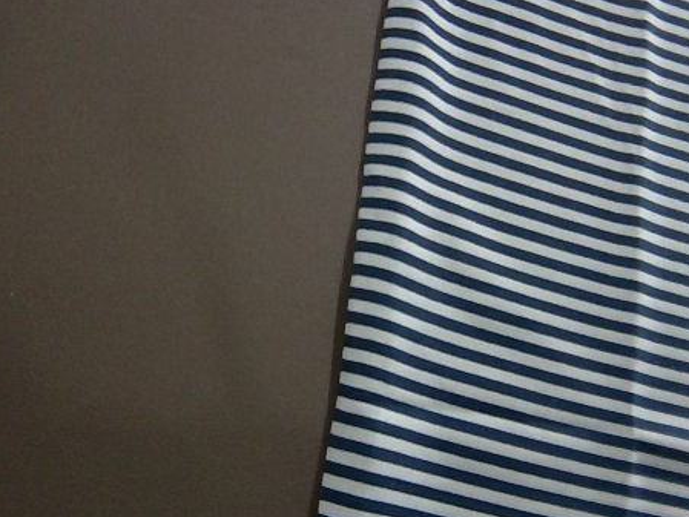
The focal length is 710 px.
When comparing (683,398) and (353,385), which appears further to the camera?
(683,398)

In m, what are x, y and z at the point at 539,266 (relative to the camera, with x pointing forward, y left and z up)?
(0.206, -0.056, -0.002)

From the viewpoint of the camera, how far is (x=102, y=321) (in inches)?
7.02

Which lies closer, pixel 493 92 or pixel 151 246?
pixel 151 246

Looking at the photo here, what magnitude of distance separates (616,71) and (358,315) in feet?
0.377

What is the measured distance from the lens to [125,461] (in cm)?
17.4

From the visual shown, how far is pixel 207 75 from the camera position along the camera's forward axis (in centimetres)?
19.4

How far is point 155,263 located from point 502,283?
0.313ft

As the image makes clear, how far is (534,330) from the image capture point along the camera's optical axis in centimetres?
20.2

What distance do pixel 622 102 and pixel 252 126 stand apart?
11.5 centimetres

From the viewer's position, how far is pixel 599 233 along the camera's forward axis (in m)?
0.212

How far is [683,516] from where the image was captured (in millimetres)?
202

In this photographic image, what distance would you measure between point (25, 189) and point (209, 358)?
6.3 centimetres

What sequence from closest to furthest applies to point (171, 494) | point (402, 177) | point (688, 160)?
point (171, 494)
point (402, 177)
point (688, 160)

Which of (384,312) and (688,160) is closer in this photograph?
(384,312)

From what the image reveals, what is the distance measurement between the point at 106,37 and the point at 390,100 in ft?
0.260

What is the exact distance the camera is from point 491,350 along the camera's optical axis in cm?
20.0

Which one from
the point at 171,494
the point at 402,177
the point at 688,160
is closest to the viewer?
the point at 171,494

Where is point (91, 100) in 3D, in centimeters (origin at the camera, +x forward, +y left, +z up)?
(18.6, 6.7, 4.2)

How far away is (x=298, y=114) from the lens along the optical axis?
19.8 cm

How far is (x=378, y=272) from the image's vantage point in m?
0.191

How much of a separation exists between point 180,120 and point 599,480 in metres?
0.151

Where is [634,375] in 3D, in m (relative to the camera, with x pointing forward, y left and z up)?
(0.206, -0.083, -0.033)
